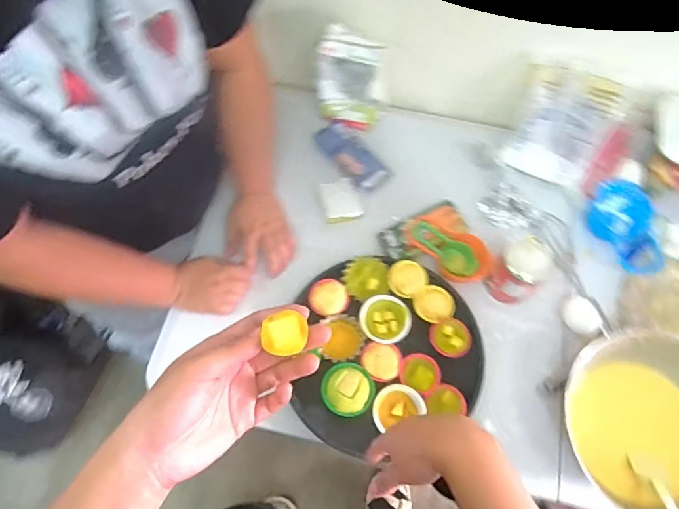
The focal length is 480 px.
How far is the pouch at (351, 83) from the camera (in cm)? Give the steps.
Opposite edges: (352, 31), (352, 128)
Physical span ≈ 15.6 cm
Apparent span = 128 − 31 = 97 px
Depth = focal length × physical span ÷ apparent span = 480 × 15.6 ÷ 97 = 77.2 cm
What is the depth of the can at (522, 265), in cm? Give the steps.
Opposite edges: (540, 241), (494, 299)
Physical span ≈ 11.0 cm
Apparent span = √((540 − 494)² + (299 − 241)²) = 74 px
Depth = focal length × physical span ÷ apparent span = 480 × 11.0 ÷ 74 = 71.4 cm
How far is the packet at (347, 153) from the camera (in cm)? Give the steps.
Opposite edges: (323, 127), (380, 186)
Physical span ≈ 14.0 cm
Apparent span = √((380 − 323)² + (186 − 127)²) = 82 px
Depth = focal length × physical span ÷ apparent span = 480 × 14.0 ÷ 82 = 82.0 cm
